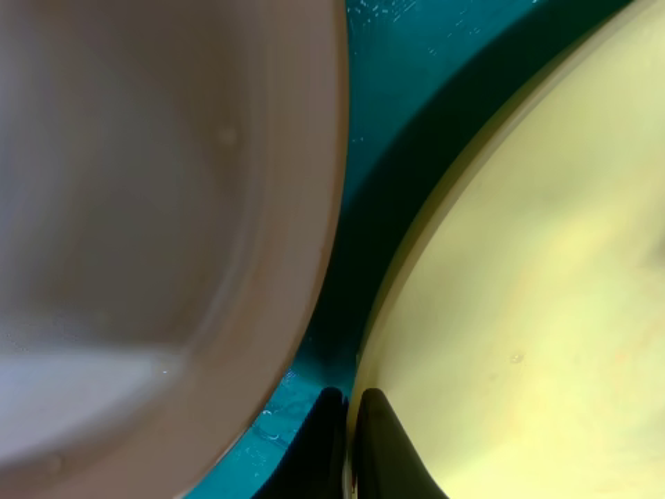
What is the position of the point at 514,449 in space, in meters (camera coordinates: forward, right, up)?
(0.120, 0.050, -0.055)

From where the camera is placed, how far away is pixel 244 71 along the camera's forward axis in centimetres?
7.3

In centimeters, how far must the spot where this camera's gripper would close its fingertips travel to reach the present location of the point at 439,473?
4.3

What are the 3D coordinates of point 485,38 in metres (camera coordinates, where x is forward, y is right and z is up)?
(0.075, 0.026, 0.036)

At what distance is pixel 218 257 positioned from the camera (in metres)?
0.087

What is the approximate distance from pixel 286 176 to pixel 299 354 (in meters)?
0.041

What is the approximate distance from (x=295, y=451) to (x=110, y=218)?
0.170ft

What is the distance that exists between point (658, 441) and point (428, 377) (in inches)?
3.30

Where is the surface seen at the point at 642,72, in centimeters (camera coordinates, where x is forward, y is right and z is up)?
(7.9, 5.6, 3.2)

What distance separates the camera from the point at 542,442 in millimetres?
121

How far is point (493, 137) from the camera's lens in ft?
0.266

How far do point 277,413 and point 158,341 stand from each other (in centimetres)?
3.3

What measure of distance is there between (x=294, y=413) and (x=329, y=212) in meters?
0.053

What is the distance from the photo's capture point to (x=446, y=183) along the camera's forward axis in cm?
8.5

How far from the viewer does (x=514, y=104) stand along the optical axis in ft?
0.259

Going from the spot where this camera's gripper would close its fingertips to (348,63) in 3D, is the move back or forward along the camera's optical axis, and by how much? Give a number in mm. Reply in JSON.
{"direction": "back", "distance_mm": 20}

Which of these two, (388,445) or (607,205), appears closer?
(388,445)

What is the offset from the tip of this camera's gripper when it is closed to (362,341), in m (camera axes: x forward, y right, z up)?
(0.003, 0.004, 0.014)

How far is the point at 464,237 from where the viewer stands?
8.9cm

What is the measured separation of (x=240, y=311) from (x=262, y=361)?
0.039ft

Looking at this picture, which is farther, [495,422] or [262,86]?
[495,422]

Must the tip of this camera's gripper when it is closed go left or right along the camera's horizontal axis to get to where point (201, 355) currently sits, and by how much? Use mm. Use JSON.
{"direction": "left", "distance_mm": 30}

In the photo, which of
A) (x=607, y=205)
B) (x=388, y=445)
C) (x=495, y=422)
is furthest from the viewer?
(x=495, y=422)

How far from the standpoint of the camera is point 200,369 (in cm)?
9.5

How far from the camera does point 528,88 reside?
7.8 cm

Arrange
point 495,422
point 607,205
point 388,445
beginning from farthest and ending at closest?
point 495,422 → point 607,205 → point 388,445

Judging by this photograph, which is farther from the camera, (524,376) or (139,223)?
(524,376)
